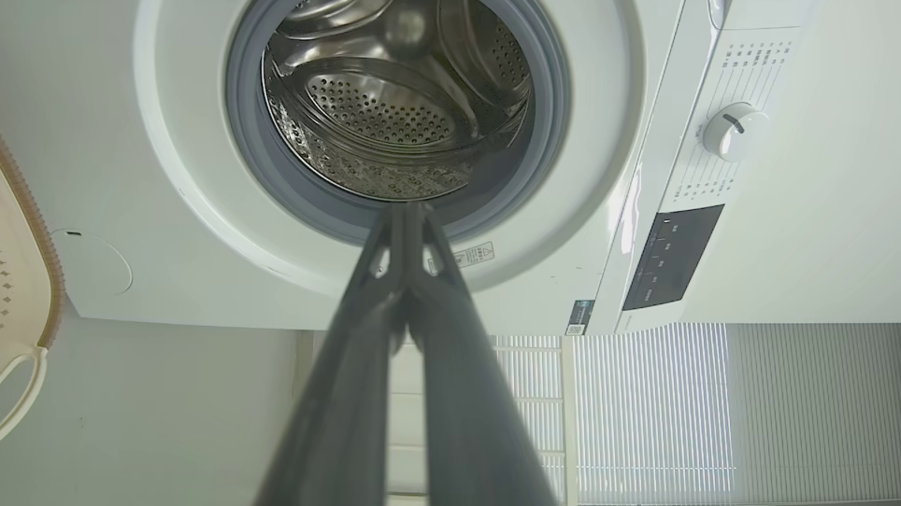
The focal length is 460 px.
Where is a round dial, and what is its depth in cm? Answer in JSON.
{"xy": [736, 129], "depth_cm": 43.6}
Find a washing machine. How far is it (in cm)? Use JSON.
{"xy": [353, 12], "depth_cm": 77.4}
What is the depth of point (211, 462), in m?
1.089
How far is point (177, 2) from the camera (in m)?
0.413
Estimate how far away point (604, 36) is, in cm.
40.8
